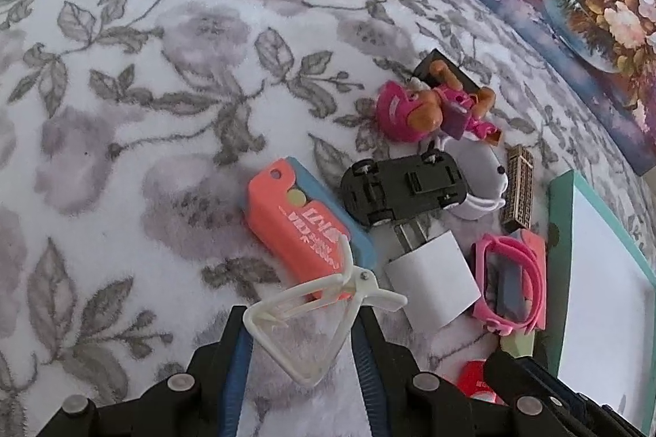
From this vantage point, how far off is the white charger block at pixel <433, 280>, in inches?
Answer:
Approximately 6.6 inches.
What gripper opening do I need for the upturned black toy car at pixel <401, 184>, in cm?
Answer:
Approximately 3.5 centimetres.
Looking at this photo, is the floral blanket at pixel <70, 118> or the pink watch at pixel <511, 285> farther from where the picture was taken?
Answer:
The pink watch.
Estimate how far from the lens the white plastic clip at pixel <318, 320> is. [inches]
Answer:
Approximately 6.7 inches.
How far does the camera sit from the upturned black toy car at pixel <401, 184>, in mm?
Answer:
Approximately 185 millimetres.
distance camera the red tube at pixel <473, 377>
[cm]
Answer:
Approximately 17.4 centimetres.
